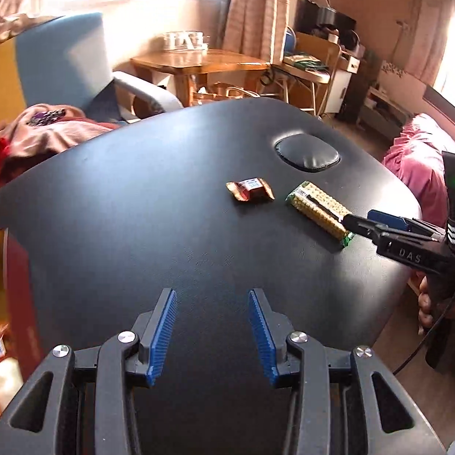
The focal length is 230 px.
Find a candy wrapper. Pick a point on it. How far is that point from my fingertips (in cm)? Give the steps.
Where the fingertips would meet: at (211, 292), depth ≈ 13.1 cm
Candy wrapper: at (249, 189), depth ≈ 28.4 cm
Forward = object depth − fingertip depth = 28.4 − 13.1 = 15.3 cm
Right of the fingertips ≈ 4.9 cm
Down from the fingertips ≈ -9.2 cm
Total distance = √(forward² + right² + down²) = √(15.3² + 4.9² + (-9.2)²) = 18.5 cm
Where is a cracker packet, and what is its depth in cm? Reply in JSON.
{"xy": [322, 207], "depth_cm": 27.2}
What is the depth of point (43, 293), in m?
0.20
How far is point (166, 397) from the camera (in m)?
0.16
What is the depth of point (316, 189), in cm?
29.5
